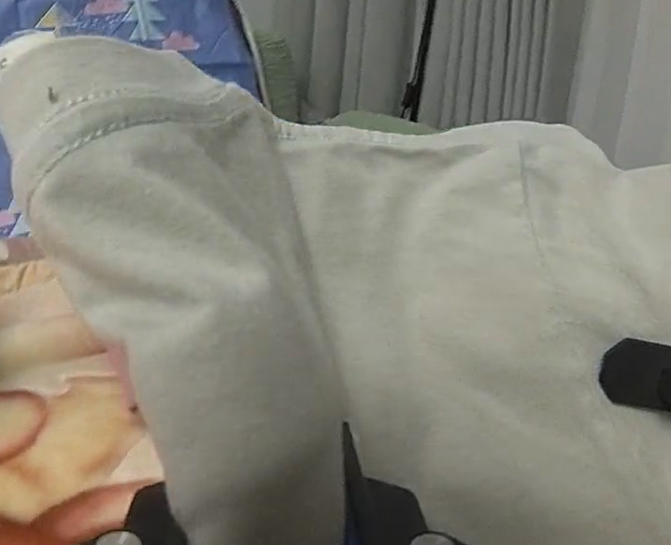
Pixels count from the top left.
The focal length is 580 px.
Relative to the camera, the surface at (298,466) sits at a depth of 0.092 meters.
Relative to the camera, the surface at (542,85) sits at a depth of 1.070 meters.
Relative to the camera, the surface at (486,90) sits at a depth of 1.170 meters.
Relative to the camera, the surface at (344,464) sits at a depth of 0.101 meters.
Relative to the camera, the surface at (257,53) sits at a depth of 1.271 meters.
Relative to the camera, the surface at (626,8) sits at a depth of 0.935 meters.
